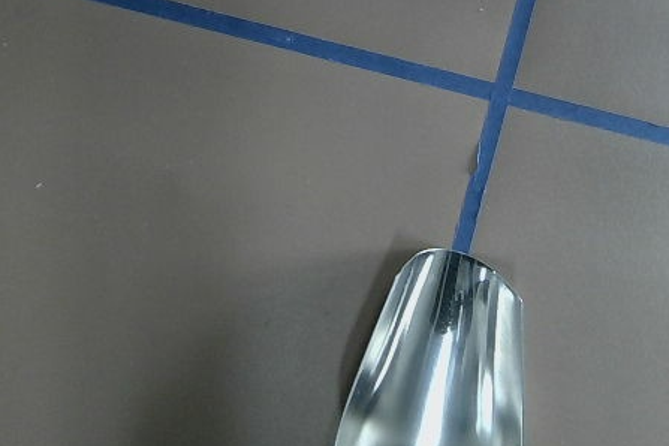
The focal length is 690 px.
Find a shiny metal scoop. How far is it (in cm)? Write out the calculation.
Location: (431, 421)
Edge pixels: (359, 369), (521, 369)
Span in the image = 521 - 359 = 162 px
Physical span: about 8.7 cm
Distance = focal length * physical span / span in the image = 690 * 8.7 / 162 = 37.1 cm
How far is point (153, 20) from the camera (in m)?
0.357
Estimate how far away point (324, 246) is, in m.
0.371
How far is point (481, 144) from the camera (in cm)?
37.4
